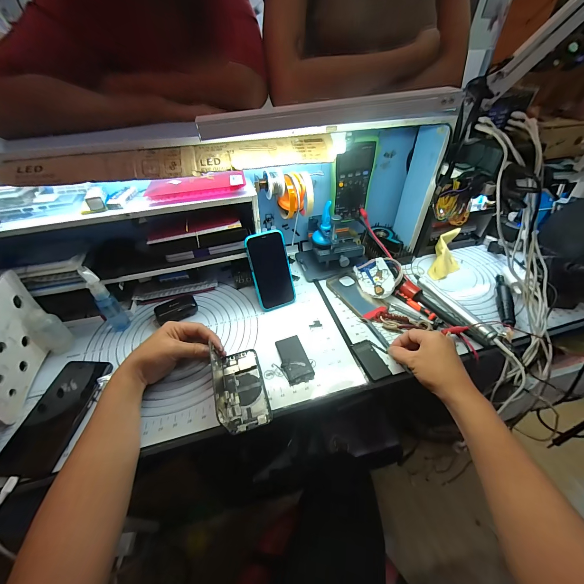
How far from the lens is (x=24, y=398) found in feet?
1.316

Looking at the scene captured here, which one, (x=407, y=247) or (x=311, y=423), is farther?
(x=311, y=423)

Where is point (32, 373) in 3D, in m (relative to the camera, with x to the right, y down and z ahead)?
(-0.410, 0.129, 0.426)

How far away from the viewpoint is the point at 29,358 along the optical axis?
1.392 feet

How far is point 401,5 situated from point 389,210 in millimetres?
358

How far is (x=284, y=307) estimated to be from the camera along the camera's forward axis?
54.5 cm

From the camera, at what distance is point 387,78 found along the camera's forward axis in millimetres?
476

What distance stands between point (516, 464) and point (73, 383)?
686mm

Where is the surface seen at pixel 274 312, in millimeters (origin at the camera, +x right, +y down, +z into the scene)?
(-35, 40, 537)

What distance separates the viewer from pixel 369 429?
83.1 cm

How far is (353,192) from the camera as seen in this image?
0.568 m

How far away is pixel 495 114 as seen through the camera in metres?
0.458

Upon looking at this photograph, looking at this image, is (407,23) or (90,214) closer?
(90,214)

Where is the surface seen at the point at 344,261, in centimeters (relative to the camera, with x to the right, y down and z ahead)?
(11.0, -6.4, 56.3)

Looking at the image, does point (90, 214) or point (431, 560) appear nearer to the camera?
point (90, 214)

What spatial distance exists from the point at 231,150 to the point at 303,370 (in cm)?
34.8

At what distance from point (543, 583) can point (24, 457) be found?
0.600 meters

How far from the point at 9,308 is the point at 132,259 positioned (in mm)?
180

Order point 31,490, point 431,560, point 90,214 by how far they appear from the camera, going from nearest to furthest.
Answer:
1. point 31,490
2. point 90,214
3. point 431,560

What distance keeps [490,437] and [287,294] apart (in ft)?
1.218

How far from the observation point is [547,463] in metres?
0.947

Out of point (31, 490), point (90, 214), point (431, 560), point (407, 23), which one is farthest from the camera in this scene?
point (431, 560)

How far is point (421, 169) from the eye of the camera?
0.551 m
